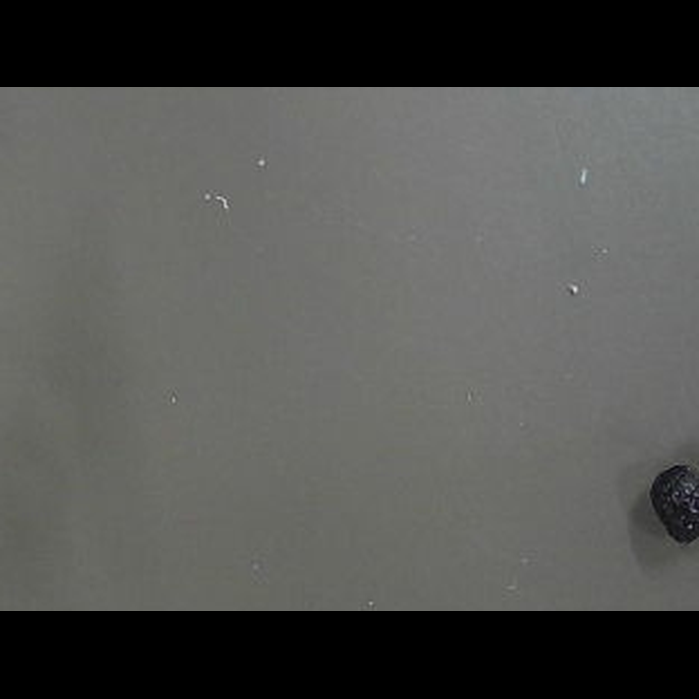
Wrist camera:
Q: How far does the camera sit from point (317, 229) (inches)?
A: Roughly 18.1 inches.
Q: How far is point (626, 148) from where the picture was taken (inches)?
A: Point (626, 148) sits about 19.3 inches away.
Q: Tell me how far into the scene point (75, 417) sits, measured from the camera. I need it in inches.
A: That's 16.7 inches.
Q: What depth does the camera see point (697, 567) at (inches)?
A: Close to 17.5 inches.
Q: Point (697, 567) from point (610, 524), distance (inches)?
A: approx 1.6 inches
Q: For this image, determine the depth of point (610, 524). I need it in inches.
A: I'd estimate 17.5 inches.
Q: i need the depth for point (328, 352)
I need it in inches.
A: I'd estimate 17.6 inches.
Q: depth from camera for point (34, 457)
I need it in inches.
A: About 16.4 inches from the camera.
